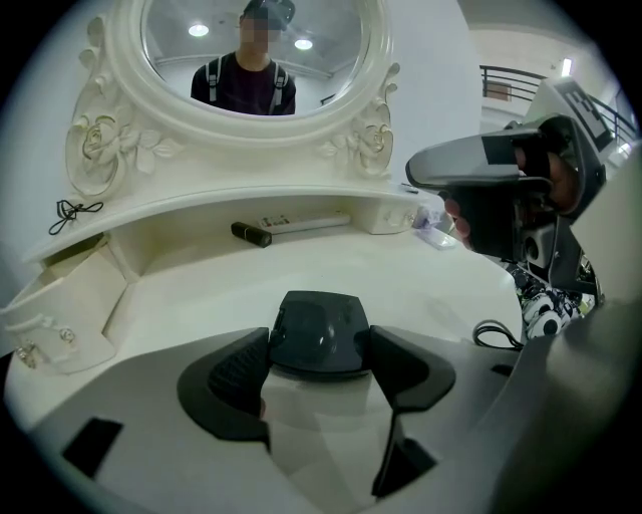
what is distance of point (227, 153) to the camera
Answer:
0.188 metres
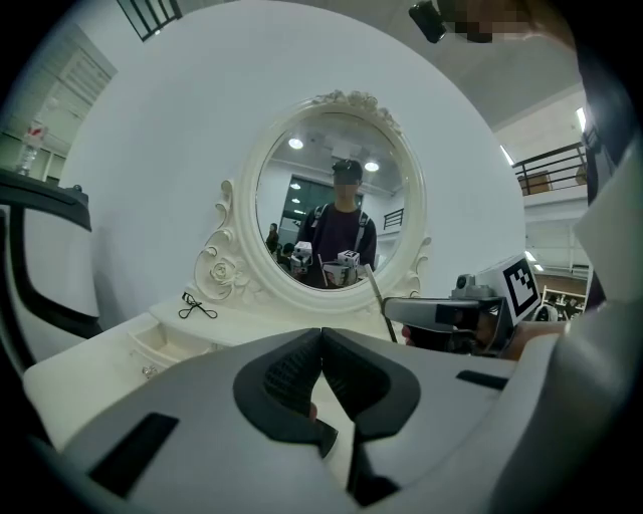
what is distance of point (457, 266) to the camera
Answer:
0.457 metres
